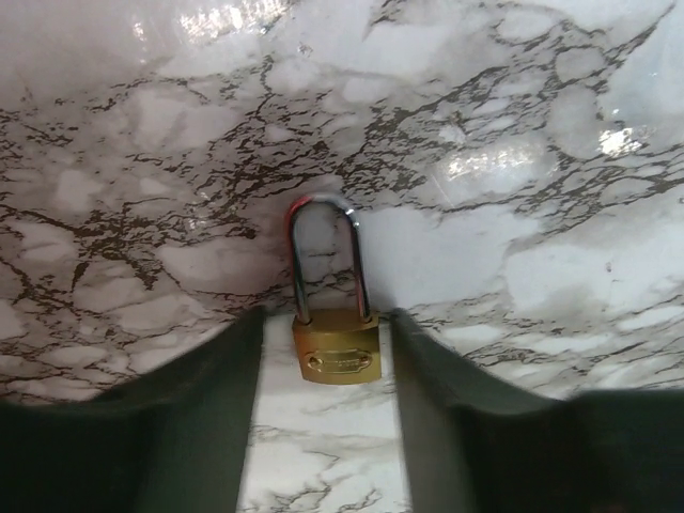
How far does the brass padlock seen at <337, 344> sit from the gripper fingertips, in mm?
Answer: 12 mm.
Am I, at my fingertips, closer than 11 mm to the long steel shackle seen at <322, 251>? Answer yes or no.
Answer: No.
